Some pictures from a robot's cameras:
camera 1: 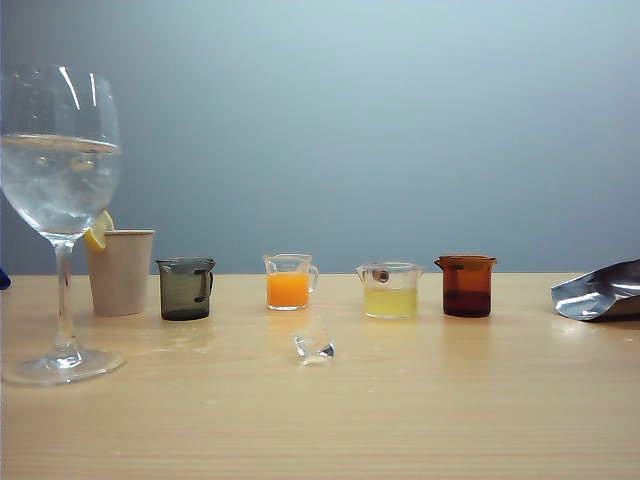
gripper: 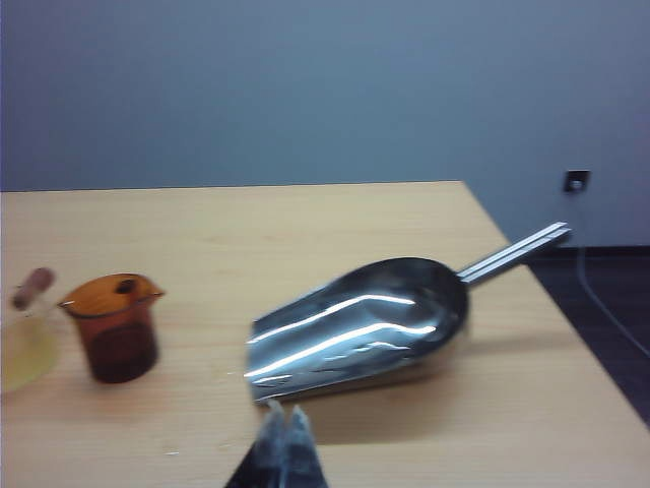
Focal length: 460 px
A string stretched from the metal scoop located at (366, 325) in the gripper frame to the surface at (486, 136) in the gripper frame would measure 168.4 cm.
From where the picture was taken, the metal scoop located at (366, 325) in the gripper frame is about 36.2 cm away.
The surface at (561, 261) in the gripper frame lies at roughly 203.6 cm from the camera.
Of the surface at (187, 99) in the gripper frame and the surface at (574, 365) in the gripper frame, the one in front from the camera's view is the surface at (574, 365) in the gripper frame.
